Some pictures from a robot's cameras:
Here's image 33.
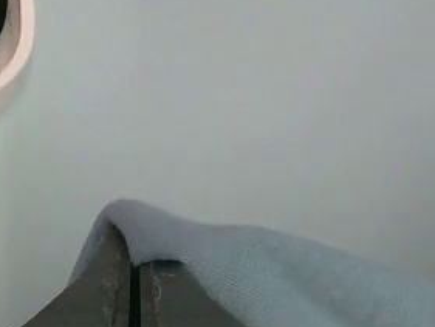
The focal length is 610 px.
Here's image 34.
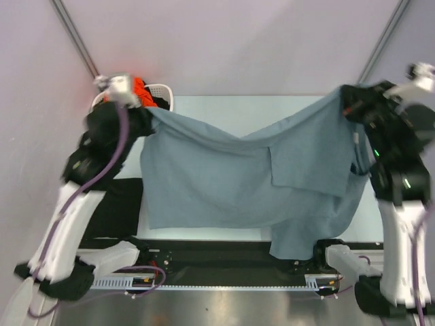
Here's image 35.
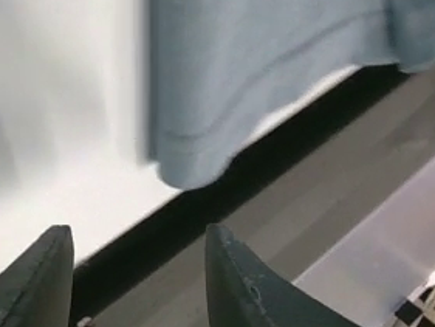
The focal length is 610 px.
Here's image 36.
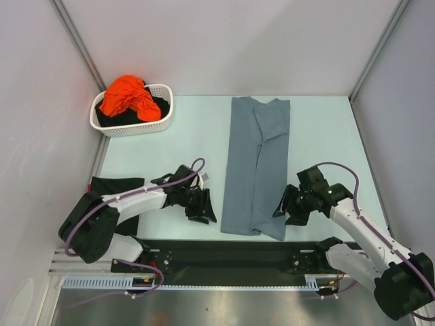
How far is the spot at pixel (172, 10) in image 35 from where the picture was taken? Roughly 6.1 inches.
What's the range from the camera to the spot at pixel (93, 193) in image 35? 7.3 inches, roughly.
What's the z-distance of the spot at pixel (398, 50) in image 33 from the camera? Its depth is about 26.2 inches.
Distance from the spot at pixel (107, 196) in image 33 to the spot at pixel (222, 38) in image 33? Estimated: 8.3 inches.
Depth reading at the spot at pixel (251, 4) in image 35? About 7.0 inches from the camera.
